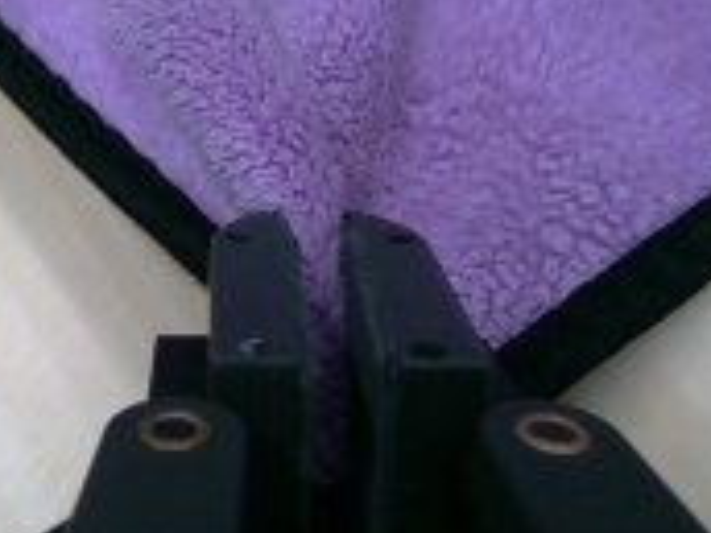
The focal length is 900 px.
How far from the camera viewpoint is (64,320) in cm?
13.1

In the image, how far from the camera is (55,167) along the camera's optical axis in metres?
0.139

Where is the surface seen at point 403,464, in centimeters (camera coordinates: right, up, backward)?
(0.4, -1.6, -7.7)

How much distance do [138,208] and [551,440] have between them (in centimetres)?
7.4

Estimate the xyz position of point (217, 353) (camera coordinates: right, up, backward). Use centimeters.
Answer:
(-1.2, -0.7, -7.5)

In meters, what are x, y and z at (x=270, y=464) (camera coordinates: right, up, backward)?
(-0.007, -0.017, -0.076)

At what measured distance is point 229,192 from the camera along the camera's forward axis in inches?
4.84

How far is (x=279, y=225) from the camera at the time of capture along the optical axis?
0.101 meters

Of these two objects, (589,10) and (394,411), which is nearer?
(394,411)

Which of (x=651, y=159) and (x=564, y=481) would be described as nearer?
(x=564, y=481)

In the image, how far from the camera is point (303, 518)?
0.257 feet

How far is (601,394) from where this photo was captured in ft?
0.383

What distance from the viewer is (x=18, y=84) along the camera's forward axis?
0.464 feet

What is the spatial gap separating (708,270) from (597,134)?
0.090 ft

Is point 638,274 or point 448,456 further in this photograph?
point 638,274

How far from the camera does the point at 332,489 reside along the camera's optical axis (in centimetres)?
9.1

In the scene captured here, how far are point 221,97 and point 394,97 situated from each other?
25 mm

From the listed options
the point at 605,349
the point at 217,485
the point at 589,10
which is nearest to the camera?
the point at 217,485

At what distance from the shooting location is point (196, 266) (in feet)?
0.397

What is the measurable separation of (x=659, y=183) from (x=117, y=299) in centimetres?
7.7

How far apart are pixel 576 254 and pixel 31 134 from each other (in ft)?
0.283

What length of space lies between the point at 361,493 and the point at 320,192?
50 millimetres

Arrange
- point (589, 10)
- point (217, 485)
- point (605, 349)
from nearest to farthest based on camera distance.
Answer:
point (217, 485) < point (605, 349) < point (589, 10)
